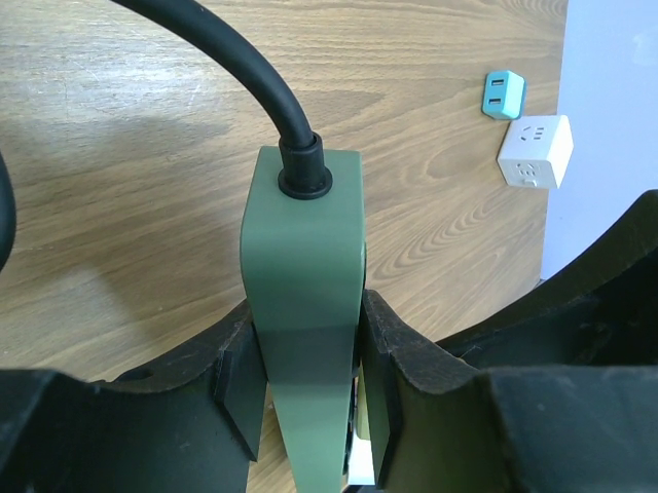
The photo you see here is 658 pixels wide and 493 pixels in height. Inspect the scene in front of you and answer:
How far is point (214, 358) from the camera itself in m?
0.084

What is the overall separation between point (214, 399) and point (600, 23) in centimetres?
69.1

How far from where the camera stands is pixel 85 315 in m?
0.172

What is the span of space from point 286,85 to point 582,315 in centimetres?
12.8

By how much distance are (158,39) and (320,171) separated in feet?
0.419

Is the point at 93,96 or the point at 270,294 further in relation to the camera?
the point at 93,96

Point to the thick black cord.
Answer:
[239,64]

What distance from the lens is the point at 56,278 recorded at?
0.161 m

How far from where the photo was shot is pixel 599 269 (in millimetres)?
135

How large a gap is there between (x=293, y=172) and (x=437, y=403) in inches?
2.46

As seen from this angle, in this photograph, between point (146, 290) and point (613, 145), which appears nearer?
point (146, 290)

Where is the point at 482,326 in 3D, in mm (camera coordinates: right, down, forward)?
(61, 30, 161)

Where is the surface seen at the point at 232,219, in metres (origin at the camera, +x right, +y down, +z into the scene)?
(-0.053, -0.018, 0.217)

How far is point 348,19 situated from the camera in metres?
0.250

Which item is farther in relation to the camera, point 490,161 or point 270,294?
point 490,161

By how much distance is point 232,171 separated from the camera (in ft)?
0.693

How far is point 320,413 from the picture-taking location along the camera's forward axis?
0.149 metres

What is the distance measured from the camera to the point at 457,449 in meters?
0.048
